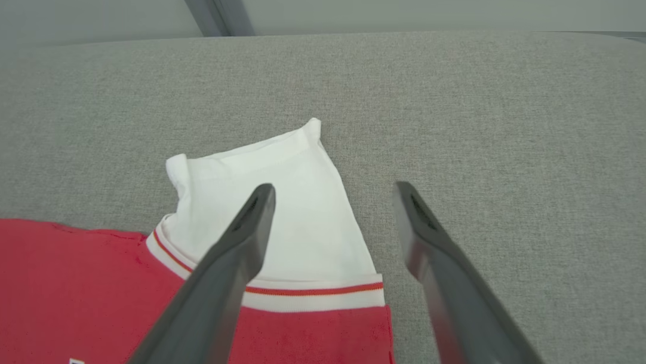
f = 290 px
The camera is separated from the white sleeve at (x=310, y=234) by 199 mm.
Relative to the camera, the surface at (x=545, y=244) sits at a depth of 198 mm.
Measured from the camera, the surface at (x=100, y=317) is 191 mm away.
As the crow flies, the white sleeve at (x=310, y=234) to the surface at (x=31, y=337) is 198 mm.
